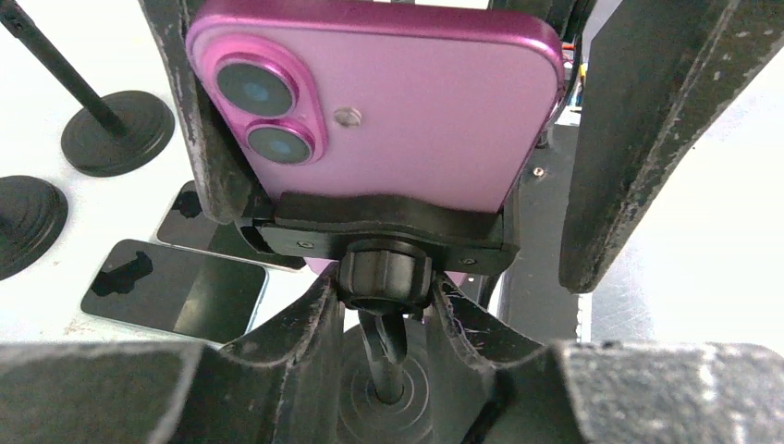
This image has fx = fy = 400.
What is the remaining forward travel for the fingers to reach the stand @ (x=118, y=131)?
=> Looks like 0.257 m.
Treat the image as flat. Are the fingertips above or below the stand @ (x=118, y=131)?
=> In the image, the fingertips are below the stand @ (x=118, y=131).
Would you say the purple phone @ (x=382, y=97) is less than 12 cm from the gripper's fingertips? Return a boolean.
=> True
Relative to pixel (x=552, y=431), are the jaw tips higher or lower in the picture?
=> In the picture, the jaw tips appear higher than pixel (x=552, y=431).
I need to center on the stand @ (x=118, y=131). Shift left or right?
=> It's left for the stand @ (x=118, y=131).
